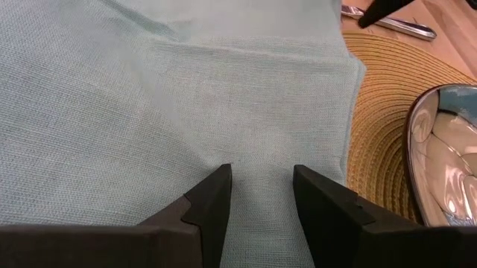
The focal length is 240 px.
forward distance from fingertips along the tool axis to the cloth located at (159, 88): 3 centimeters.
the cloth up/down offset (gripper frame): 4 centimeters up.
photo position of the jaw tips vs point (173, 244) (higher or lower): Higher.
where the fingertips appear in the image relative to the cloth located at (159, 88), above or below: Below.
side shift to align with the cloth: 5 centimeters left.
